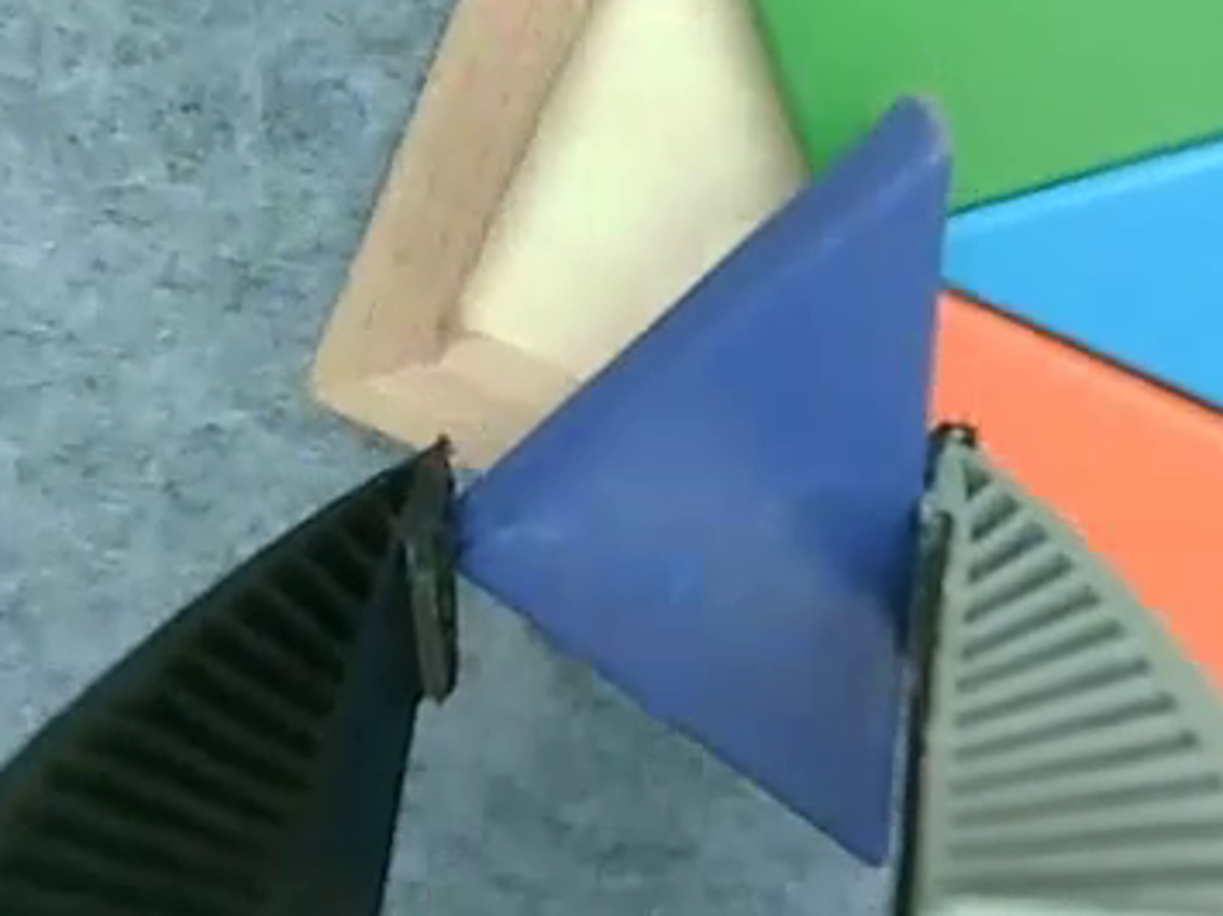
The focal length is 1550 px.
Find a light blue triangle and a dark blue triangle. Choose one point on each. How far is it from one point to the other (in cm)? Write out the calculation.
Light blue triangle: pixel (1176, 266), depth ≈ 12.6 cm
Dark blue triangle: pixel (701, 525), depth ≈ 12.1 cm
Offset in the image plane ≈ 4.4 cm
Depth offset = 12.6 − 12.1 = 0.5 cm
Straight-line distance = √(offset in the image plane² + depth offset²) = √(4.4² + 0.5²) = 4.4 cm
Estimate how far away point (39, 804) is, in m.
0.09
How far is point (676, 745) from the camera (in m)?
0.17
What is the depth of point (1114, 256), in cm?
12.6
